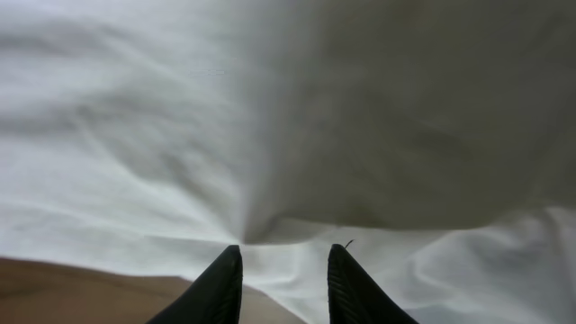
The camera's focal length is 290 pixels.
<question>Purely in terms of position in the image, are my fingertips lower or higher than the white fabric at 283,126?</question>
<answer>lower</answer>
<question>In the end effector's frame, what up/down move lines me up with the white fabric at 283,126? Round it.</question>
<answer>up by 3 cm</answer>
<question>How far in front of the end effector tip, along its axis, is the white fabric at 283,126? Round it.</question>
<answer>~5 cm</answer>
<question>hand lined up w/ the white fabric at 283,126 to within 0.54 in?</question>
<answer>no</answer>
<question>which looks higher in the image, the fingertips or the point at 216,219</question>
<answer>the point at 216,219</answer>
